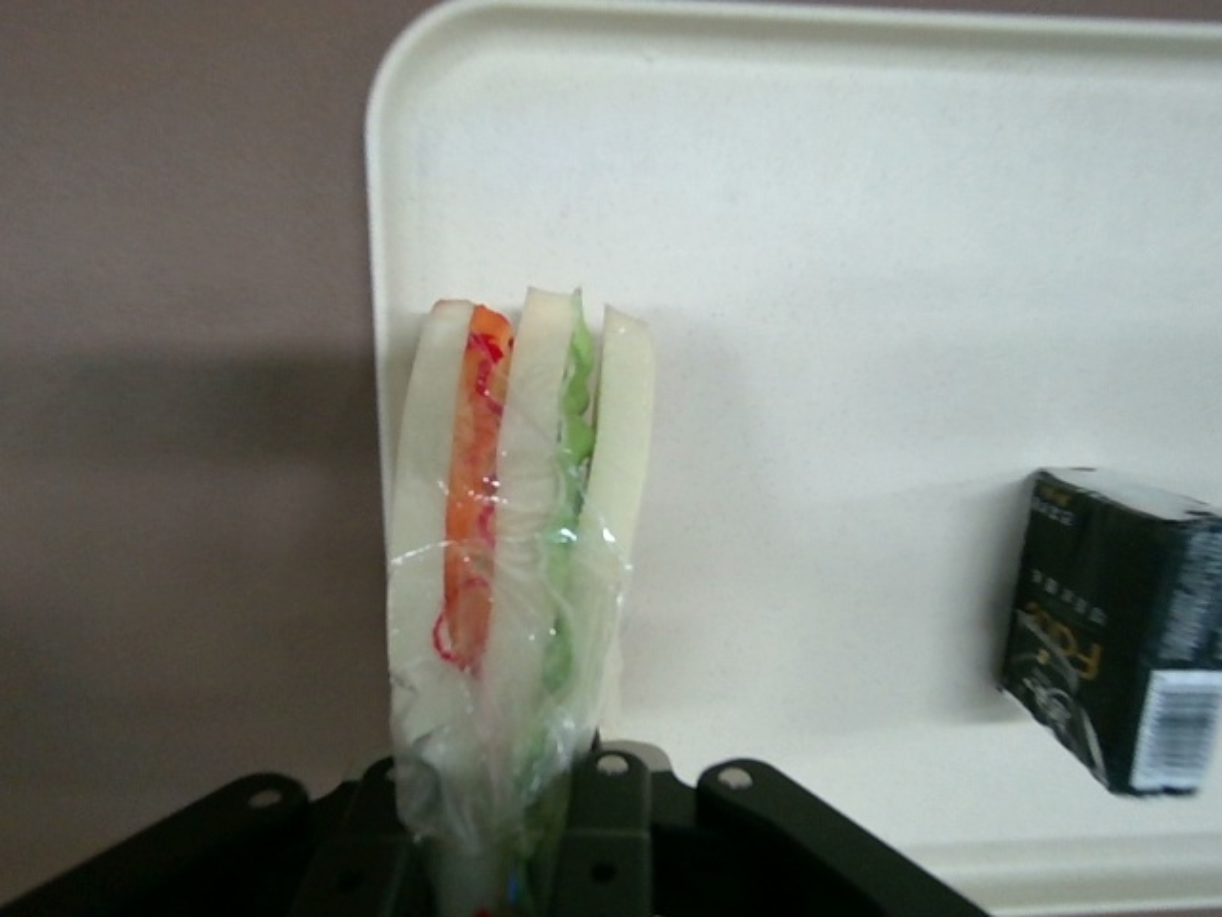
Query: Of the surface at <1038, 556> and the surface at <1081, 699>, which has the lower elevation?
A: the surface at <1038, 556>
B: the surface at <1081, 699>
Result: A: the surface at <1038, 556>
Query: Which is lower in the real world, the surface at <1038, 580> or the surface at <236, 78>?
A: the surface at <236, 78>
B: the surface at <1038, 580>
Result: A: the surface at <236, 78>
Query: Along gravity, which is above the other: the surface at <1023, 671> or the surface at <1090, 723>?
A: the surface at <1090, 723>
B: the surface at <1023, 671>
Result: A: the surface at <1090, 723>
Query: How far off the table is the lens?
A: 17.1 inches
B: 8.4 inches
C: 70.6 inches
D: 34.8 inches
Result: B: 8.4 inches
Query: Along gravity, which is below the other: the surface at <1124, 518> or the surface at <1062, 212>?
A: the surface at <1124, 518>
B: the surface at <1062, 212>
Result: B: the surface at <1062, 212>
